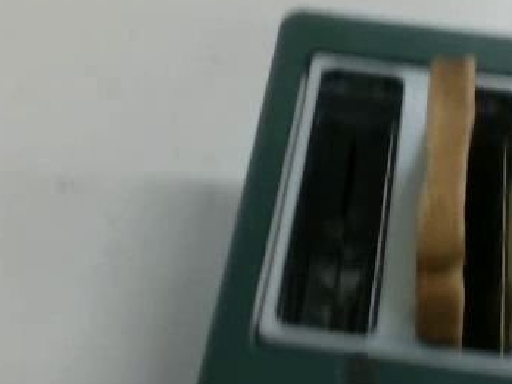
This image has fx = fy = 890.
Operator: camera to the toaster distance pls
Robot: In camera coordinates, the toaster has a depth of 319 millimeters.
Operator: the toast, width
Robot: The toast is roughly 14 millimeters across.
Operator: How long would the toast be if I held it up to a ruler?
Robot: Physically, the toast is about 100 millimeters in length.
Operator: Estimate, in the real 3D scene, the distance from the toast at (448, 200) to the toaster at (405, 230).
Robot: A string stretched from the toast to the toaster would measure 50 millimeters.
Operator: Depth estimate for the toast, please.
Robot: The distance between the lens and the toast is 270 millimeters.
